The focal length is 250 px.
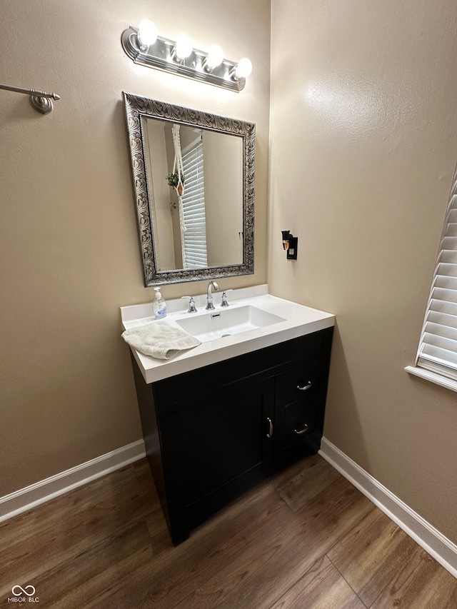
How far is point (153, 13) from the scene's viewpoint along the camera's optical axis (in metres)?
1.13

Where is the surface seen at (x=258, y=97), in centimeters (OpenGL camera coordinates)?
(18, 122, -147)

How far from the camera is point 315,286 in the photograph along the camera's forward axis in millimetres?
1415

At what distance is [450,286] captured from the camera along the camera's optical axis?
0.89 metres

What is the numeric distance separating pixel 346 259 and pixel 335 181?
379 mm

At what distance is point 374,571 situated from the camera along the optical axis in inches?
40.2

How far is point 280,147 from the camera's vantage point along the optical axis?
1.48 meters

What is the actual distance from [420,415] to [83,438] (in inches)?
65.1

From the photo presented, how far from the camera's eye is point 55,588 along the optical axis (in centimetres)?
99

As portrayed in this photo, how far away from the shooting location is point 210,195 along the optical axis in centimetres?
147

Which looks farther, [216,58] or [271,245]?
[271,245]

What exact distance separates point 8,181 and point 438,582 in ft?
7.62

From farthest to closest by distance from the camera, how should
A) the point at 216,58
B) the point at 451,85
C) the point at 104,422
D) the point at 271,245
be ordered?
1. the point at 271,245
2. the point at 104,422
3. the point at 216,58
4. the point at 451,85

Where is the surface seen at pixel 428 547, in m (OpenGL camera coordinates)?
(0.86, -1.05, -1.08)

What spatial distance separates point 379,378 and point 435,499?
0.50 meters

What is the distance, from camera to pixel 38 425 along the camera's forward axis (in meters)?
1.24

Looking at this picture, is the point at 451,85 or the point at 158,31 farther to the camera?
the point at 158,31

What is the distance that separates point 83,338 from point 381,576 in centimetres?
166

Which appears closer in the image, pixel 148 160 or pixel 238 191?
pixel 148 160

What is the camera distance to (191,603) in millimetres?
938

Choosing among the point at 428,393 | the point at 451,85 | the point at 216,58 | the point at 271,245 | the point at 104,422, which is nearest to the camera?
the point at 451,85

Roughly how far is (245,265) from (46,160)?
1117mm

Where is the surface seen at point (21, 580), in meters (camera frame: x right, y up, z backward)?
(-0.84, -1.12, -1.02)
